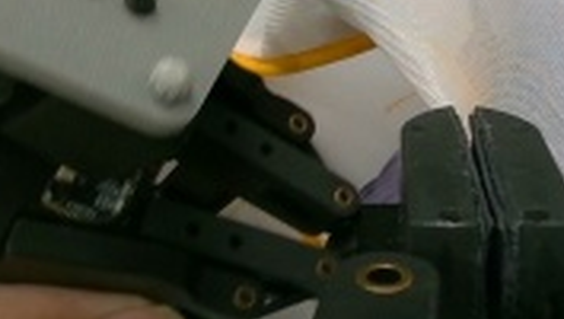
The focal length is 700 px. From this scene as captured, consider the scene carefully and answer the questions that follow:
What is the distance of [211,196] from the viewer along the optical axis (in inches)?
7.39

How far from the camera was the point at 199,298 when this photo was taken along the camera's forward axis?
155mm

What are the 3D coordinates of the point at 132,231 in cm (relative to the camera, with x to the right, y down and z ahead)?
(-2.9, 1.4, 14.9)

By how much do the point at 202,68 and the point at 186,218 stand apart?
6.1cm

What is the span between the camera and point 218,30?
105 mm

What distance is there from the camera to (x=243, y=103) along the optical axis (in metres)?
0.177

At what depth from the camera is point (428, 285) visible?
6.9 cm

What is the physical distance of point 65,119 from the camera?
0.402 feet

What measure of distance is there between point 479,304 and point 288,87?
0.602ft

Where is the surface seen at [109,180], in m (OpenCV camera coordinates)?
(-0.032, 0.004, 0.142)

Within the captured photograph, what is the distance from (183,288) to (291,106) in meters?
0.056

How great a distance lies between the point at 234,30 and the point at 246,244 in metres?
0.067

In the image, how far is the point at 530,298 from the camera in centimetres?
7.4

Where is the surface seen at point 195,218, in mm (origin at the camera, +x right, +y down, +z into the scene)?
(-18, 13, 157)

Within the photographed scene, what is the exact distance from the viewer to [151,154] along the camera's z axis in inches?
5.13

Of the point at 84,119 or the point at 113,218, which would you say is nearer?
the point at 84,119

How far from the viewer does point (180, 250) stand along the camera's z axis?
15.3 cm

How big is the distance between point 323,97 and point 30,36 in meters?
0.162
